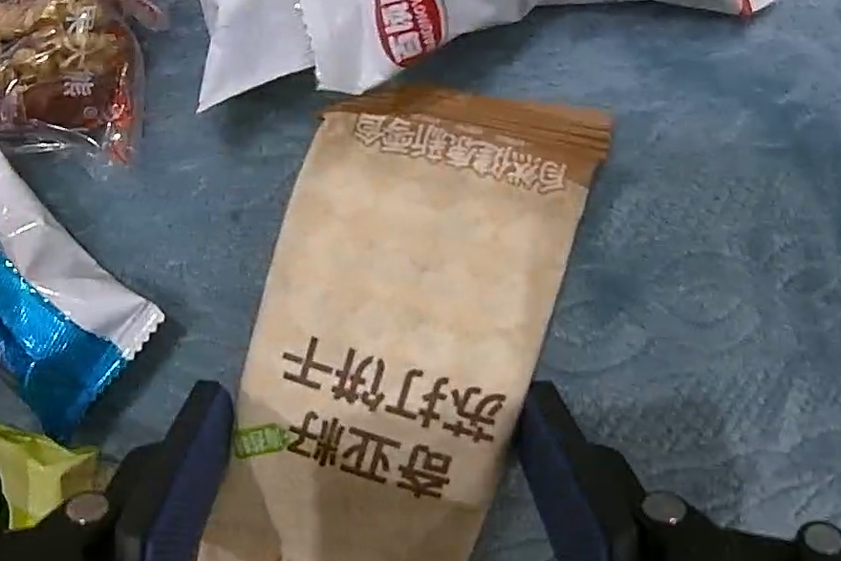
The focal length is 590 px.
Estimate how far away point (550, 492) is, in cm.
8.9
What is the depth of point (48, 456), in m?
0.112
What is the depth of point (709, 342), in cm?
11.3
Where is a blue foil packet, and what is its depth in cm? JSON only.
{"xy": [19, 309], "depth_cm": 11.9}
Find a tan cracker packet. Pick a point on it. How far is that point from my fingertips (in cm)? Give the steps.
Where the fingertips would meet: at (377, 401), depth ~ 12.9 cm
Tan cracker packet: at (420, 328), depth ~ 11.1 cm
Ahead = object depth - fingertip depth = 11.1 - 12.9 = -1.8 cm
Right of the fingertips ~ 0.8 cm
Down from the fingertips ~ -2.0 cm
Distance = sqrt(ahead**2 + right**2 + down**2) = sqrt((-1.8)**2 + 0.8**2 + (-2.0)**2) = 2.8 cm
